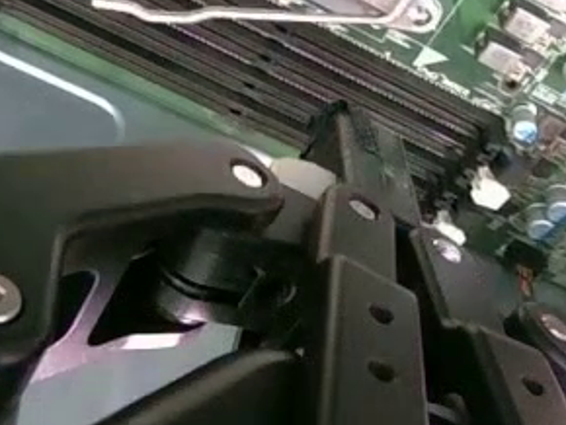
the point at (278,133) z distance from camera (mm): 228
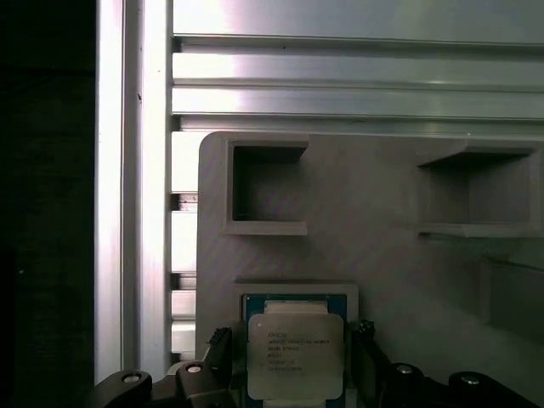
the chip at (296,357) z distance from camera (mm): 147
